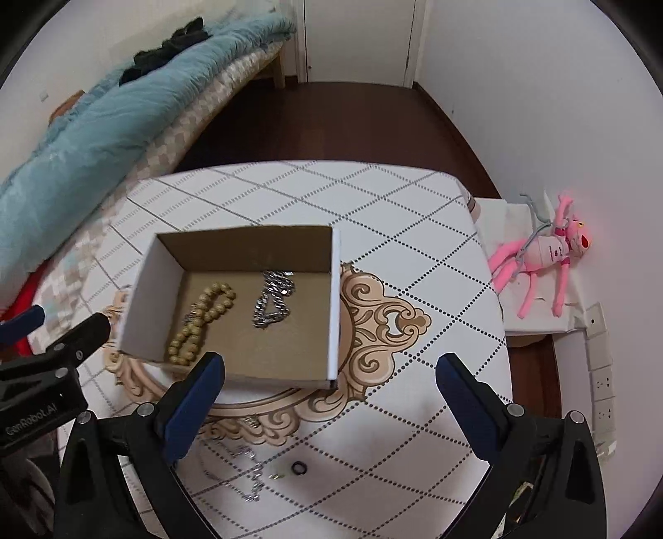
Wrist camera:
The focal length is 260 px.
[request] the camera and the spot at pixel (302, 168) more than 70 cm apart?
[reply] No.
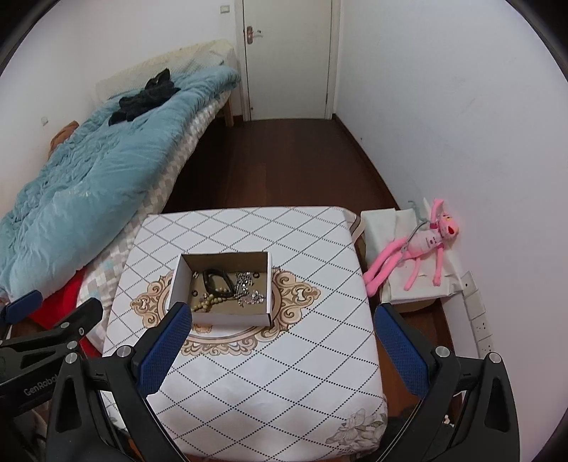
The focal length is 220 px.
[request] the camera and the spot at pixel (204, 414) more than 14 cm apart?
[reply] Yes.
